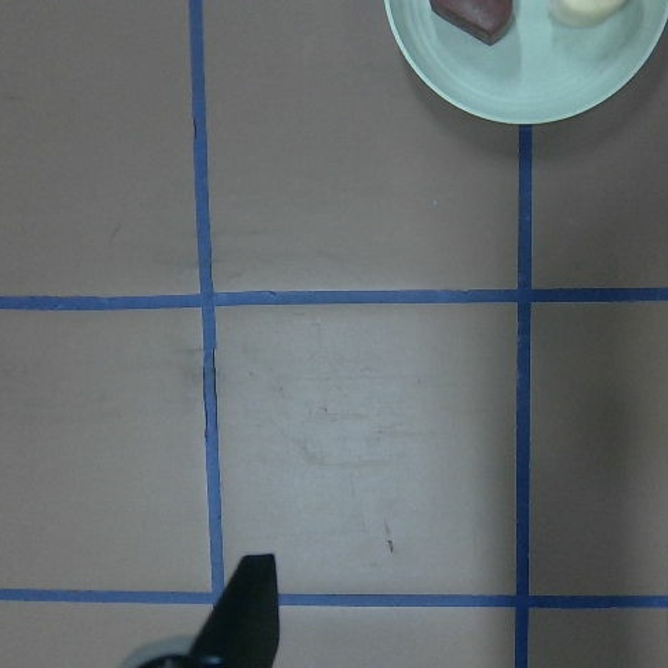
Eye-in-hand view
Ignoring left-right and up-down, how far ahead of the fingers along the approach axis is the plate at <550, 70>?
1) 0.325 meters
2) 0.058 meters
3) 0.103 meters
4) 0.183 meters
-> 1
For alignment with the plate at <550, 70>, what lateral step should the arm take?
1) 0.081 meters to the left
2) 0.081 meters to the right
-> 2
